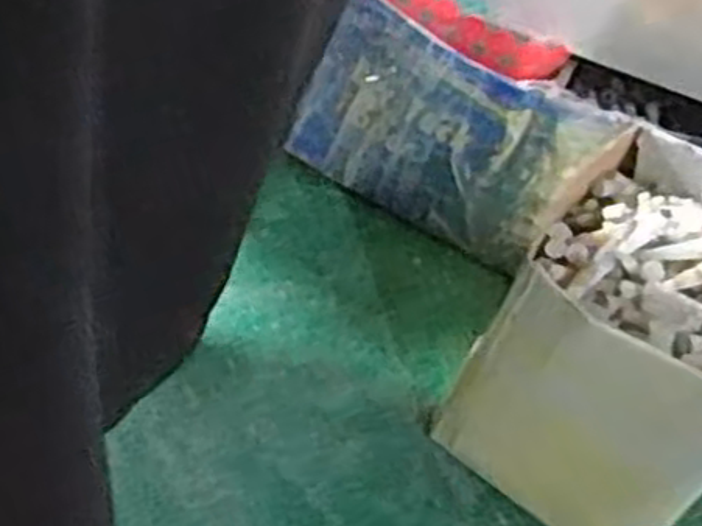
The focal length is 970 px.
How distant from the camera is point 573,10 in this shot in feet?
1.694

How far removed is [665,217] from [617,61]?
12.1 centimetres

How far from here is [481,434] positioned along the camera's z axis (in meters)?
0.472

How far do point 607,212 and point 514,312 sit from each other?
0.071 metres

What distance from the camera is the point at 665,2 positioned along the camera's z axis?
51.6 centimetres

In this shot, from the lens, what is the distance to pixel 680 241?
17.90 inches

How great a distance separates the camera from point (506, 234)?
0.578 metres

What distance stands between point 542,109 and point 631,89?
0.065 metres

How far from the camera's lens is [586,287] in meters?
0.435

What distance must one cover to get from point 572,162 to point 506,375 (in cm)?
13.7

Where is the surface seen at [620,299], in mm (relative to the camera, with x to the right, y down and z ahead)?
(104, 14, 439)

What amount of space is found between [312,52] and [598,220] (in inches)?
13.73

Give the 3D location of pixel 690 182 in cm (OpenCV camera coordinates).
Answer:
(15.2, -4.0, 51.0)

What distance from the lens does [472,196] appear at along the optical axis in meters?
0.577

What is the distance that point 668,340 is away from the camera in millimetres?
420

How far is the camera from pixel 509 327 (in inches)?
17.29

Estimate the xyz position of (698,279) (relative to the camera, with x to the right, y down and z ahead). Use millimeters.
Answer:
(135, 5, 443)
